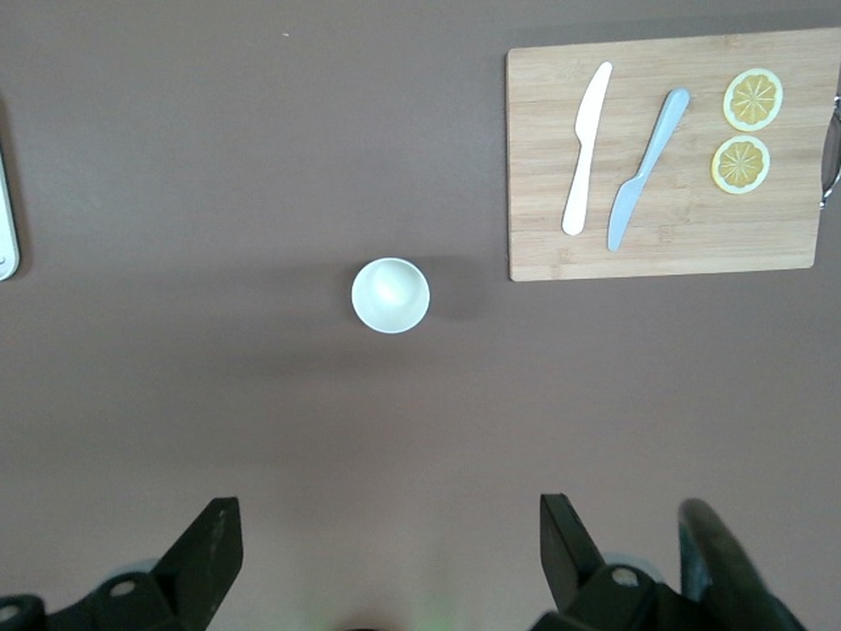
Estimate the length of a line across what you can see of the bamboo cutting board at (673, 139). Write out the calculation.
Physical size: about 24.2 cm
Opposite edges: (669, 39), (679, 274)
Size in the image = sqrt((679 - 669)^2 + (274 - 39)^2) = 235 px
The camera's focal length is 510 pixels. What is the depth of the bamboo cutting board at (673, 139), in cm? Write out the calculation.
Distance from the camera = focal length * physical size / size in the image = 510 * 24.2 / 235 = 52.5 cm
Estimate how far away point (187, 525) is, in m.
0.661
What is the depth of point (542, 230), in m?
0.553
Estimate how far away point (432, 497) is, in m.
0.643
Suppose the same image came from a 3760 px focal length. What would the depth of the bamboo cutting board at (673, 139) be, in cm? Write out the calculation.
Distance from the camera = focal length * physical size / size in the image = 3760 * 24.2 / 235 = 387.2 cm
